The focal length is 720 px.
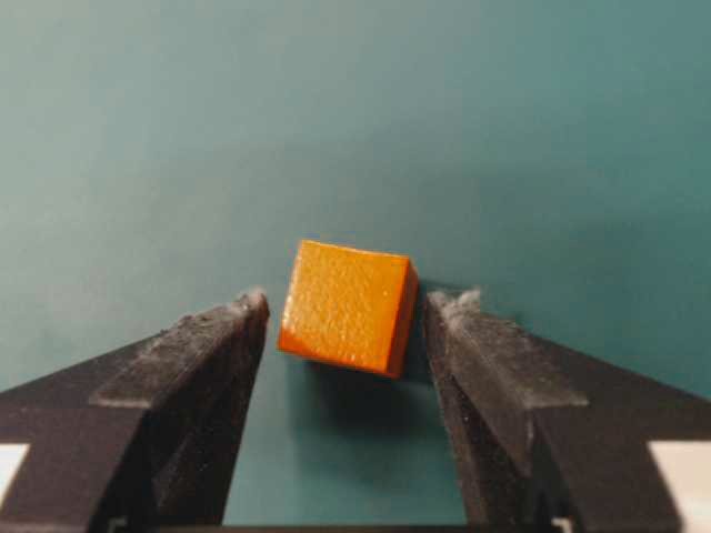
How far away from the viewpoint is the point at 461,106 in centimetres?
16.8

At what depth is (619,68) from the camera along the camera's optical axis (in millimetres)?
163

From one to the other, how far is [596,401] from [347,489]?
0.268 feet

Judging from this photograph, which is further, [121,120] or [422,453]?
[121,120]

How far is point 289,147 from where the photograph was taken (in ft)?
0.567

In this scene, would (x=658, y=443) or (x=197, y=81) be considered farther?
(x=197, y=81)

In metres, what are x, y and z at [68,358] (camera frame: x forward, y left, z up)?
(0.174, 0.068, -0.020)

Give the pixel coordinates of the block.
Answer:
[348, 308]

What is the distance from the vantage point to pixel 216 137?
17.6 cm

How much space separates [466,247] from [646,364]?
0.046m

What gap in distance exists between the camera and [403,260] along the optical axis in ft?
0.515

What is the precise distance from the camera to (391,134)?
170 mm

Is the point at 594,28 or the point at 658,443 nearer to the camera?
the point at 658,443

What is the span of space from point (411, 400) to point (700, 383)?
0.061 meters

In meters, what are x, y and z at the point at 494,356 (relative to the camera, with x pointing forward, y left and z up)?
(0.111, -0.022, -0.012)

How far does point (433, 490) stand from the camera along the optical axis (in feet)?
0.513

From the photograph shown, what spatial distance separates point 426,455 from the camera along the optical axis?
15.7 cm

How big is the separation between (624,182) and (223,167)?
93mm
